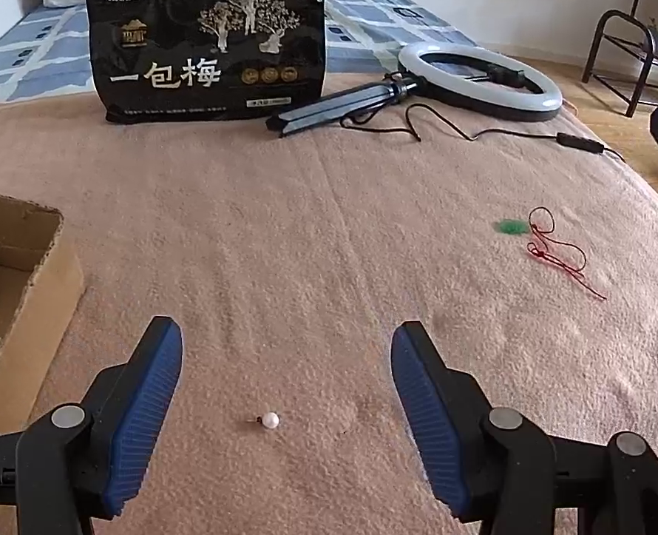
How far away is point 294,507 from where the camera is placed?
0.20 meters

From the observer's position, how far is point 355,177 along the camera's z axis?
40.1cm

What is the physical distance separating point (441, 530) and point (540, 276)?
21.3 centimetres

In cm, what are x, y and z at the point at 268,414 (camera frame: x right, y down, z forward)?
(-3.0, 7.8, 23.1)

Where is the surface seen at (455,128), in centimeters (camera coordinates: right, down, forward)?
(14.3, -15.1, 48.0)

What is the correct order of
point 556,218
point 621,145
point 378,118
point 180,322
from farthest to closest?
point 621,145
point 378,118
point 556,218
point 180,322

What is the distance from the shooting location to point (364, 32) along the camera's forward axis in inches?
30.39

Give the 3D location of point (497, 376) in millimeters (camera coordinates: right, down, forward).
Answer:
(106, 69, 267)

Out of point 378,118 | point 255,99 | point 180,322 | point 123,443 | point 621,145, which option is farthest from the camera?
point 621,145

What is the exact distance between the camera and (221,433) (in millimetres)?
224

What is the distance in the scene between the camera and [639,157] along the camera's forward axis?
126.8 centimetres

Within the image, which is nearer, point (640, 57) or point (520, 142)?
point (520, 142)

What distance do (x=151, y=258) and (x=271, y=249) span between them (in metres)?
0.09

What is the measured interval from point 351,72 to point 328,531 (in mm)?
571

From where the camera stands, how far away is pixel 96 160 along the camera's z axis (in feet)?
1.25

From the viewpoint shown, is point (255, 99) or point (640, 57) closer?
point (255, 99)

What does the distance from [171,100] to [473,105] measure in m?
0.36

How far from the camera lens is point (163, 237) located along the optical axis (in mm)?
320

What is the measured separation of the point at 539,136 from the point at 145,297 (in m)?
0.48

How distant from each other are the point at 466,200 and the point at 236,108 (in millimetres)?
249

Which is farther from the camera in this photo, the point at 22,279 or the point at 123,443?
the point at 22,279

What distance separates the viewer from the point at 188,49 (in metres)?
0.39

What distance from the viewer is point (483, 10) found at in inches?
63.63
